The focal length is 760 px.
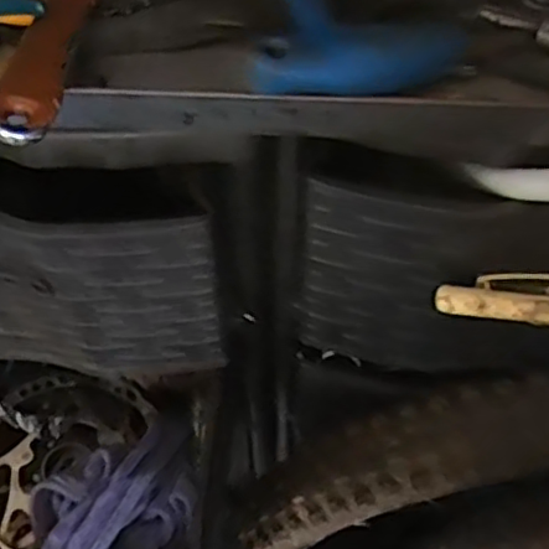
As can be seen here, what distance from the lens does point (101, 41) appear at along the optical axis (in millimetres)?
386

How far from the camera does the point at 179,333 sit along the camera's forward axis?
1.662 feet

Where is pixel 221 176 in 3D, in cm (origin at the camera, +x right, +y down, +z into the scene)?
(-3.0, -5.5, 42.1)

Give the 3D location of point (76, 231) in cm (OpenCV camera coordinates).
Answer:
(-10.9, -2.4, 41.1)

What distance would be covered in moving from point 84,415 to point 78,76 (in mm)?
317

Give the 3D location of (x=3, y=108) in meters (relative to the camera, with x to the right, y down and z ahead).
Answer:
(-0.119, -0.073, 0.324)

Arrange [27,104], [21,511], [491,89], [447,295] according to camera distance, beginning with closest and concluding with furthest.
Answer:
[27,104], [491,89], [447,295], [21,511]

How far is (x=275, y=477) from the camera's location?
2.060ft

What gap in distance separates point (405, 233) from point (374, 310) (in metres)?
0.085

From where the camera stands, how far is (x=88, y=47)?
1.255 ft

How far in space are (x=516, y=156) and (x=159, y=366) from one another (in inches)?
11.22

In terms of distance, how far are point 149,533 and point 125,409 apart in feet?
0.411

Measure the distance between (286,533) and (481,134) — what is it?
35.2 centimetres

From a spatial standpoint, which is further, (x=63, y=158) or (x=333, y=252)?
(x=333, y=252)

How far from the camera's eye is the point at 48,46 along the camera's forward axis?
348 millimetres

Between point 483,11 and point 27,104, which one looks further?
point 483,11

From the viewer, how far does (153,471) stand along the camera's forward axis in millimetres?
520

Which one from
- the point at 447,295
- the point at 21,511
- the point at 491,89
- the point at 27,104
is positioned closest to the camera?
the point at 27,104

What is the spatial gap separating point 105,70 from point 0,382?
0.358 meters

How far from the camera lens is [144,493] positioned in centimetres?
51.4

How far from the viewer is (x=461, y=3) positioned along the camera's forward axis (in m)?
0.382

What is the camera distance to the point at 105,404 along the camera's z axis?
2.016 feet
